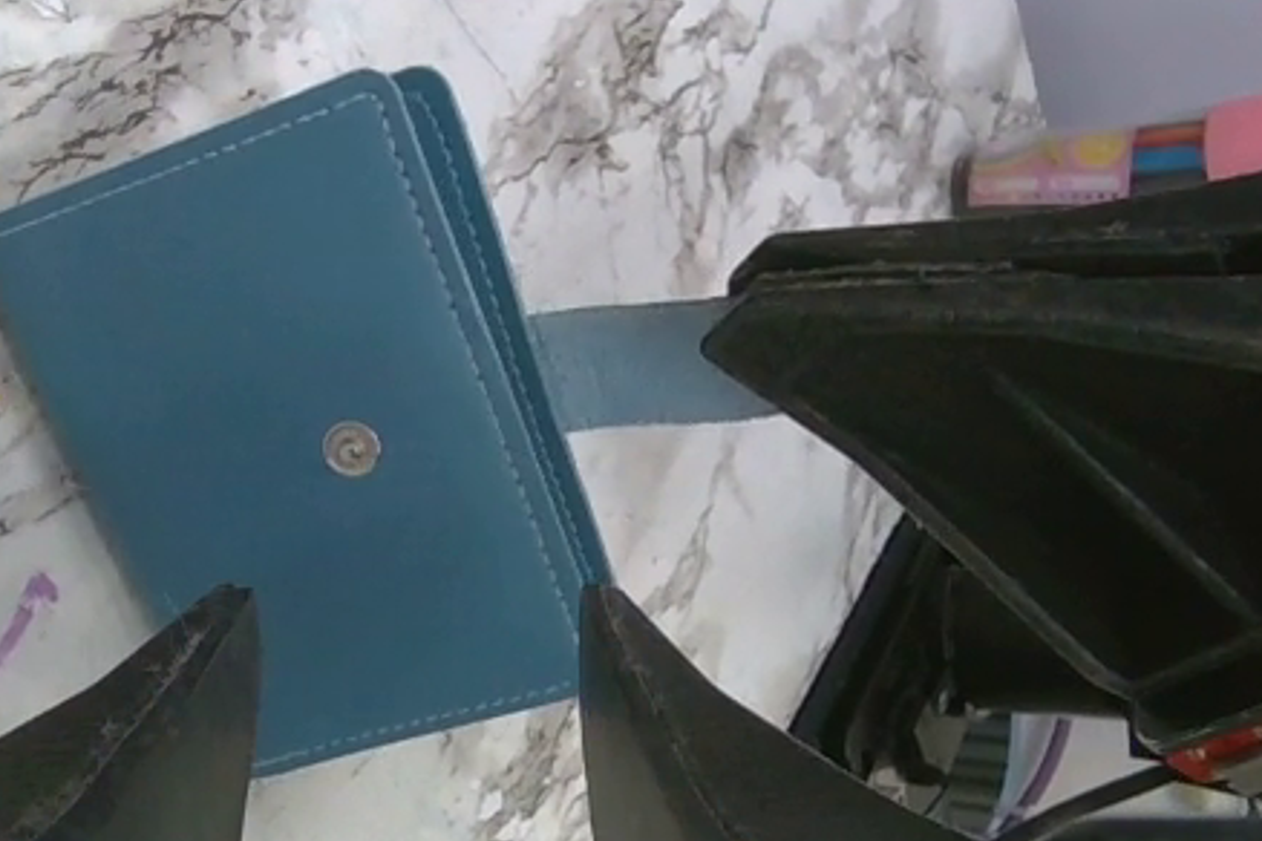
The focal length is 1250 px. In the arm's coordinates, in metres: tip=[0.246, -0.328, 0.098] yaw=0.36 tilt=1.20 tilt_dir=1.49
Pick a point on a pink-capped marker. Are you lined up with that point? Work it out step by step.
Pink-capped marker: at (1159, 139)
Where the gripper would land if lowered vertically: (46, 613)
Gap right in the image ≈ 0.396 m
Gap up in the image ≈ 0.176 m
Image right, in the arm's axes = (cos(yaw), sin(yaw)) = (cos(0.36), sin(0.36)) = (0.936, 0.352)
Image up, in the arm's axes = (-sin(yaw), cos(yaw)) = (-0.352, 0.936)
Move = gap right * image right + gap up * image up = 0.396 * (0.936, 0.352) + 0.176 * (-0.352, 0.936) = (0.309, 0.304) m
Target = tip + move = (0.246, -0.328) + (0.309, 0.304) = (0.555, -0.024) m
Length of the move = sqrt(0.309^2 + 0.304^2) = 0.433 m
Lined up (within 0.02 m)? 0.433 >= 0.02, so no
